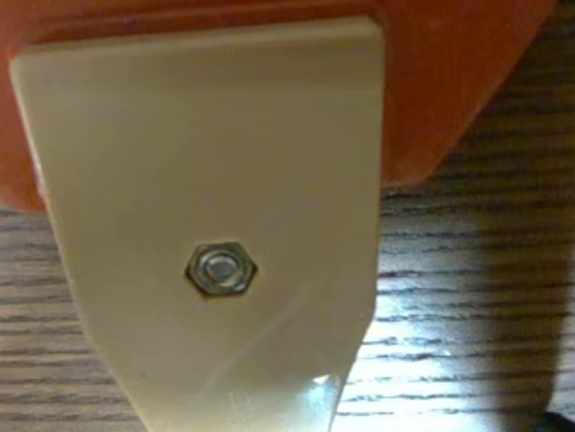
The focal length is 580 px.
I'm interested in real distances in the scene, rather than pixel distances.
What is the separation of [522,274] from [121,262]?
0.188 ft

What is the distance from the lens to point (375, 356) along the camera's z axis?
3.55 inches

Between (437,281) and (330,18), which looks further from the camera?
(437,281)

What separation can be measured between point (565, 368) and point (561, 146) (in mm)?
39

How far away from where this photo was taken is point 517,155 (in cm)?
7.6

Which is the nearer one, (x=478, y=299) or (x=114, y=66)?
(x=114, y=66)

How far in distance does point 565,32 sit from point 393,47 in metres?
0.027

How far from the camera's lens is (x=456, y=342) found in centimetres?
9.0

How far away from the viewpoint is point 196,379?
67 mm

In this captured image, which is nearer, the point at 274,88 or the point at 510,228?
the point at 274,88

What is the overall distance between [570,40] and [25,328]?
0.271 feet

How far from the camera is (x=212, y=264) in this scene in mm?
60

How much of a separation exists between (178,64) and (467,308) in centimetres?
5.8

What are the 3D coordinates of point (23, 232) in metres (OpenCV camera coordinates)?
(-0.036, 0.002, 0.077)

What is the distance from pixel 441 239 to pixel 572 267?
0.020 m

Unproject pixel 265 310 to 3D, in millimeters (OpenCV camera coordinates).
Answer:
(-3, 10, 63)

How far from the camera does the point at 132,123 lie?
53 millimetres

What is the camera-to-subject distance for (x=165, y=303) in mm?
62

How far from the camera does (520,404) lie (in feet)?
0.318

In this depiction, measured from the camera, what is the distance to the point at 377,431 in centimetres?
9.8

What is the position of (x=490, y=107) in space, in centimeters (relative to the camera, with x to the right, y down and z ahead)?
(2.5, -1.3, 7.3)
